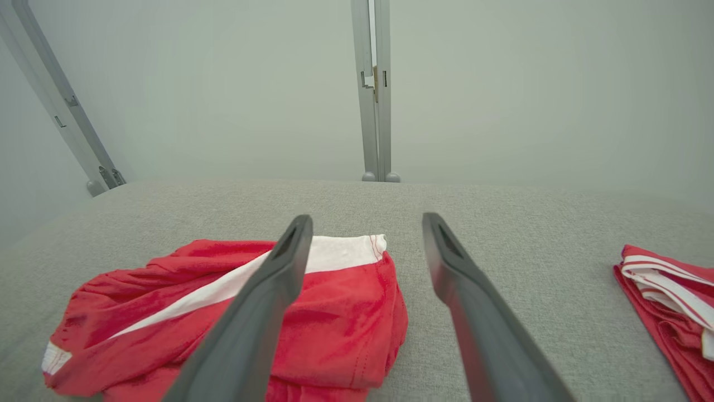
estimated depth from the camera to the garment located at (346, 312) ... 7.5 in
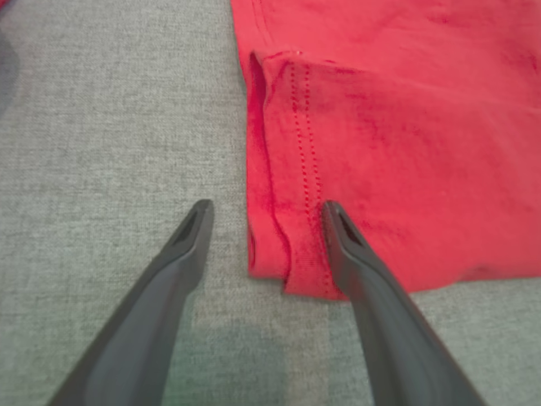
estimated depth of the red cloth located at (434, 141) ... 4.7 in
